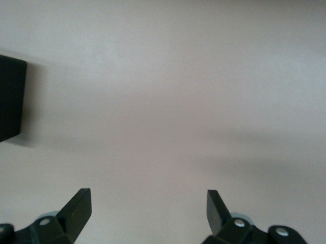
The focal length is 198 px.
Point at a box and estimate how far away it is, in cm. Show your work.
Location: (10, 99)
Edges: (13, 58), (13, 136)
Span in the image = 136 - 58 = 78 px
Real span ~ 22.2 cm
Distance = focal length * real span / span in the image = 198 * 22.2 / 78 = 56.4 cm
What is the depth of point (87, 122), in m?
0.568
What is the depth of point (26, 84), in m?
0.565
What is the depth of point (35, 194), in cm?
62.5
